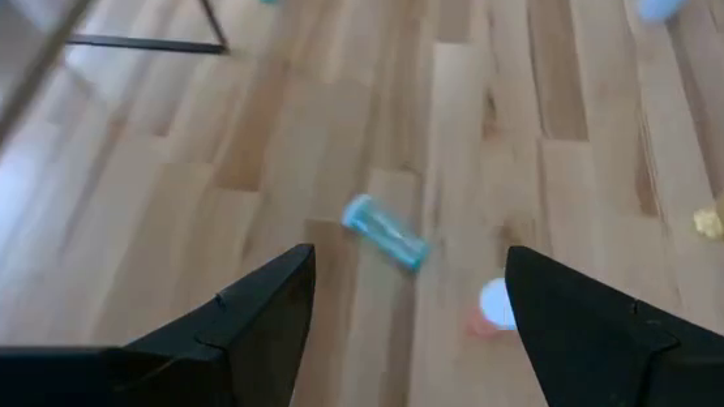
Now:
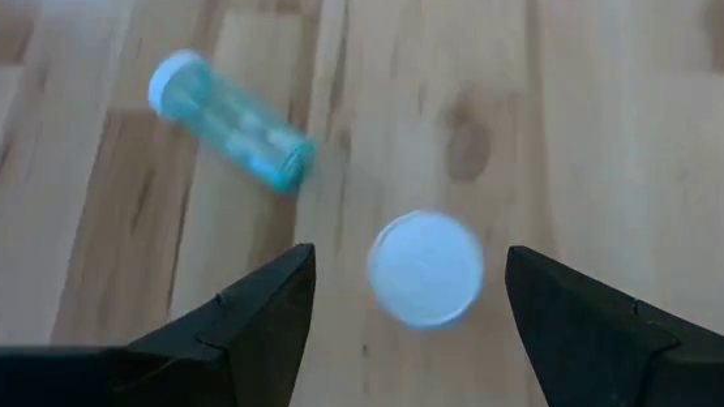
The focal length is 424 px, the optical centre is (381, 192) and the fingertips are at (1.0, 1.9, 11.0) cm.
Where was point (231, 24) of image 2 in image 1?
[375, 174]
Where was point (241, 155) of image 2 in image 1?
[388, 250]
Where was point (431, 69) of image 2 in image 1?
[487, 206]
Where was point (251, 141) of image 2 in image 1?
[394, 243]
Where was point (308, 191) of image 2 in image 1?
[423, 272]
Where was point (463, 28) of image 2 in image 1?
[504, 183]
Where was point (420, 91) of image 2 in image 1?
[482, 218]
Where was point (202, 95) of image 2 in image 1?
[370, 217]
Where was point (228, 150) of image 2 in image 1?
[380, 247]
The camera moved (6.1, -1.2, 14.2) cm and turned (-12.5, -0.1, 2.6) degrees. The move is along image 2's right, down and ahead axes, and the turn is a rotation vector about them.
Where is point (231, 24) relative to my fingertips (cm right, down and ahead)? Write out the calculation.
In image 1: (375, 174)
Lens distortion: small
With the camera's turn undone = (375, 174) rotated by (12.5, 0.1, -2.6) degrees = (373, 79)
Parallax in x = 373 − 231 = 142 px
Pixels from centre = 373 − 381 = -8 px
Depth = (focal length × move right − pixels from centre × move ahead) ÷ parallax = (424 × 6.1 − (-8) × 14.2) ÷ 142 = (2586.4 − (-113.6)) ÷ 142 = 2700 ÷ 142 = 19.0 cm
Right of the camera = (x − centre x) × depth ÷ focal length = (231 − 381) × 19.0 ÷ 424 = -6.7 cm
Down from the camera = (y − centre y) × depth ÷ focal length = (24 − 192) × 19.0 ÷ 424 = -7.5 cm
Offset = (right, down, depth) − fingertips = (-6.7, -7.5, 19.0) − (1.0, 1.9, 11.0) = (-7.7, -9.4, 8.0) cm
Would the fingertips close on that exact spot? no
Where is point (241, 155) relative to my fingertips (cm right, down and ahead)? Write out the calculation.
In image 1: (388, 250)
Lens distortion: small
With the camera's turn undone = (388, 250) rotated by (12.5, 0.1, -2.6) degrees = (389, 157)
Parallax in x = 389 − 241 = 148 px
Pixels from centre = 389 − 381 = 8 px
Depth = (focal length × move right − pixels from centre × move ahead) ÷ parallax = (424 × 6.1 − 8 × 14.2) ÷ 148 = (2586.4 − 113.6) ÷ 148 = 2472.8 ÷ 148 = 16.7 cm
Right of the camera = (x − centre x) × depth ÷ focal length = (241 − 381) × 16.7 ÷ 424 = -5.5 cm
Down from the camera = (y − centre y) × depth ÷ focal length = (155 − 192) × 16.7 ÷ 424 = -1.5 cm
Offset = (right, down, depth) − fingertips = (-5.5, -1.5, 16.7) − (1.0, 1.9, 11.0) = (-6.5, -3.4, 5.7) cm
Would the fingertips close on that exact spot? no
